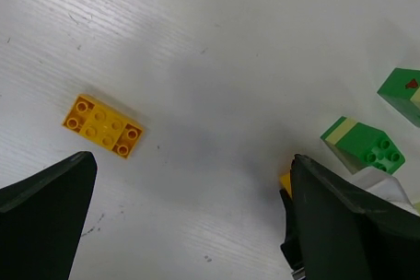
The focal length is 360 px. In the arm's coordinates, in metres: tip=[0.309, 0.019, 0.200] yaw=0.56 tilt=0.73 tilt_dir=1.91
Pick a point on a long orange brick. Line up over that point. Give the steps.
Long orange brick: pixel (102, 127)
Going straight down, the gripper lands at: (158, 103)
Error right in the image ≈ -0.048 m
Error up in the image ≈ -0.017 m
Image right, in the arm's axes = (cos(yaw), sin(yaw)) = (cos(0.56), sin(0.56)) = (0.847, 0.531)
Image up, in the arm's axes = (-sin(yaw), cos(yaw)) = (-0.531, 0.847)
Move = error right * image right + error up * image up = -0.048 * (0.847, 0.531) + (-0.017) * (-0.531, 0.847) = (-0.032, -0.040) m
Target = tip + move = (0.309, 0.019) + (-0.032, -0.040) = (0.277, -0.021) m
Length of the move = sqrt((-0.032)^2 + (-0.040)^2) = 0.051 m
Already lined up (within 0.02 m)? 0.051 >= 0.02, so no
